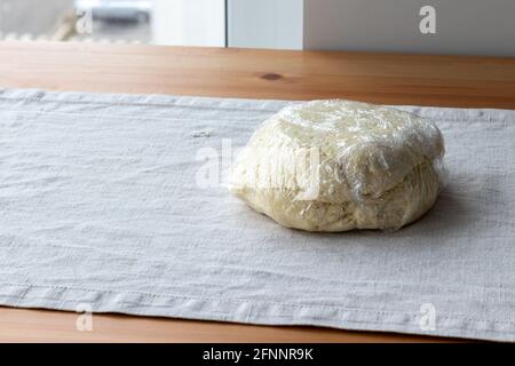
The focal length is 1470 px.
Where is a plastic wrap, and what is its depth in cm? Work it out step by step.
Pixel: (340, 166)
Opposite edges: (232, 170), (441, 164)
Size in the image = √((441 - 232)² + (170 - 164)²) = 209 px
Real size ≈ 17.5 cm
Distance from the camera = focal length × real size / size in the image = 1470 × 17.5 / 209 = 123.1 cm
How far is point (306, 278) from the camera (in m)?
1.172
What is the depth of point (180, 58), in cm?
163.1
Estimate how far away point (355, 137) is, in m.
1.240
